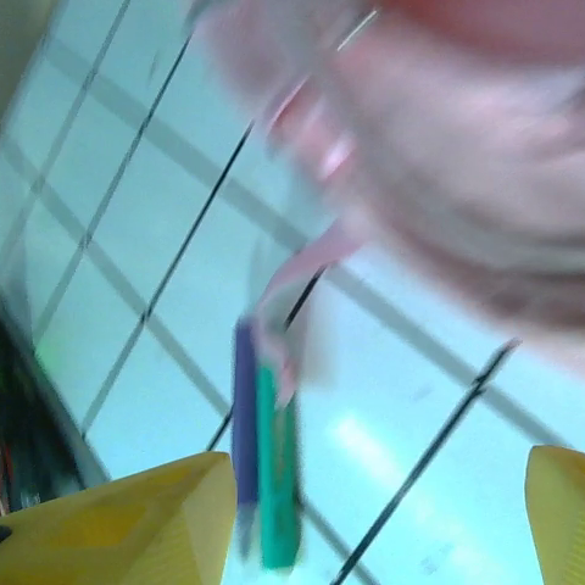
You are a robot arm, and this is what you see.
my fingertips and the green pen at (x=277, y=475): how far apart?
15.6 centimetres.
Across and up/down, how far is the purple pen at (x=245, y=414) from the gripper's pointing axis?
Left: 6.4 centimetres, down: 9.1 centimetres.
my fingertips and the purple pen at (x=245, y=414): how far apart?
16.8 centimetres.
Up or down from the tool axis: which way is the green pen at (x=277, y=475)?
Down.
